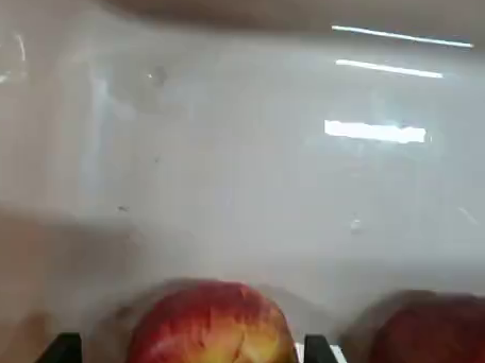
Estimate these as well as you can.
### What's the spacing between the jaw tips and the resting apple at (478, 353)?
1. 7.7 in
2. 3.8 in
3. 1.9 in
2

